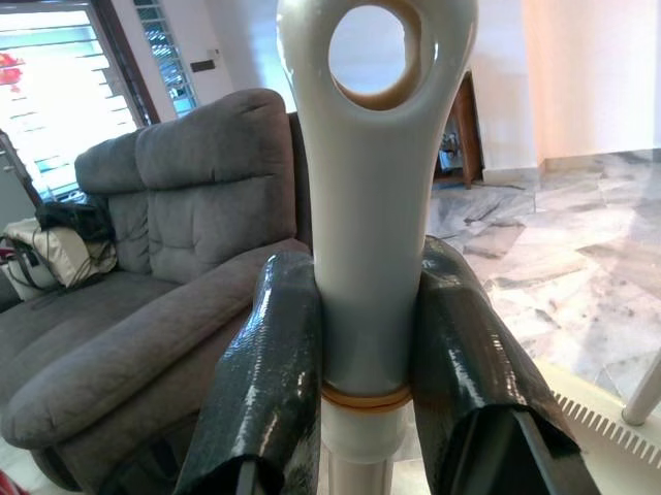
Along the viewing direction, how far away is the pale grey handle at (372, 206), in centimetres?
6.7 centimeters.
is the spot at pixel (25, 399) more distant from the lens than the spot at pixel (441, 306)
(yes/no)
Yes.
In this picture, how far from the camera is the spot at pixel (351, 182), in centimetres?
6.6 centimeters.
